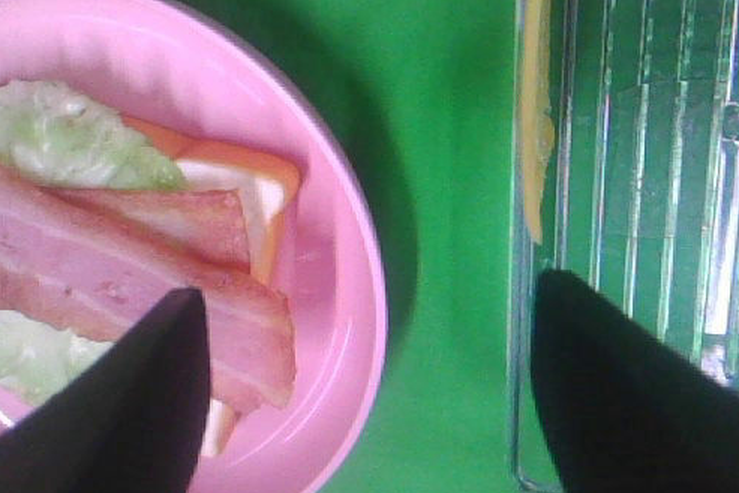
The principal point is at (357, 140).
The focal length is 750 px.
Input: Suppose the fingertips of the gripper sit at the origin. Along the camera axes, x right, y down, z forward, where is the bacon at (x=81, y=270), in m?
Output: (-0.090, 0.012, 0.126)
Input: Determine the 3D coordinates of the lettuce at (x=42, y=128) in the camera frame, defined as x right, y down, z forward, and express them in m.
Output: (-0.103, -0.004, 0.247)
